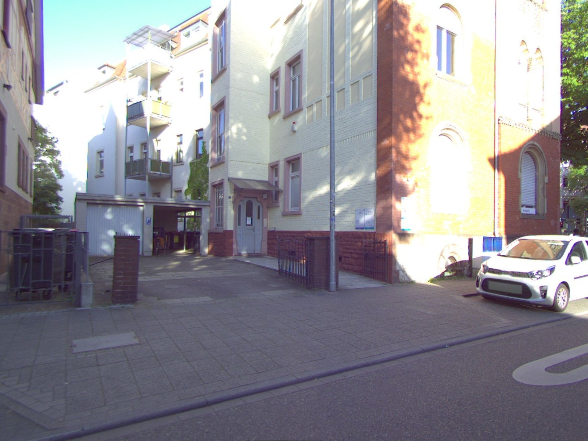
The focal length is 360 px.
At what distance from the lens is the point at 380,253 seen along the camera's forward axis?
34.0 ft

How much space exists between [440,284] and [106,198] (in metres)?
13.3

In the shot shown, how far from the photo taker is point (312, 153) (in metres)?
13.4

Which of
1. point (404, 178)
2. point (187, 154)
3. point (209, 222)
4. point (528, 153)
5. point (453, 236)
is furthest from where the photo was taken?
point (187, 154)

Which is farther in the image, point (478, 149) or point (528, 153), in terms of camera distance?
point (528, 153)

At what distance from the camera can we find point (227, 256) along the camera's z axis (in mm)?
13969

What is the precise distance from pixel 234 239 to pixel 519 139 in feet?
38.5

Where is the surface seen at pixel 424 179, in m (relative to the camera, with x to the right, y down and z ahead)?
(3.92, -1.19, 11.02)

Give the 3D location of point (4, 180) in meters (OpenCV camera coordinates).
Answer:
(-8.77, -1.16, 10.75)

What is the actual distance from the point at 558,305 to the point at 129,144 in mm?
31581

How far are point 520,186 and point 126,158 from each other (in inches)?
972

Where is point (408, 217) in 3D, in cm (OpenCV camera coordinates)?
(331, -8, 1063)

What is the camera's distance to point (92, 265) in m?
10.7

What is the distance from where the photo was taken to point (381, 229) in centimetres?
1041

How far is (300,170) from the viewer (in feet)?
46.7

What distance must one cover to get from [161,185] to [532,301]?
25.0 meters

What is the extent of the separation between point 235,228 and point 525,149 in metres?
12.1

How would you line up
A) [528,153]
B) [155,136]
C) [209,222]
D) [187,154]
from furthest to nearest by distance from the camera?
[155,136] > [187,154] > [209,222] > [528,153]

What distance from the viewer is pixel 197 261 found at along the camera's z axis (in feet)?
40.6

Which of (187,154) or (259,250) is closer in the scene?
(259,250)

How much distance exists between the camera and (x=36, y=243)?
649 cm

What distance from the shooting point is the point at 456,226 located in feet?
38.9

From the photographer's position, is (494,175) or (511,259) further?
(494,175)
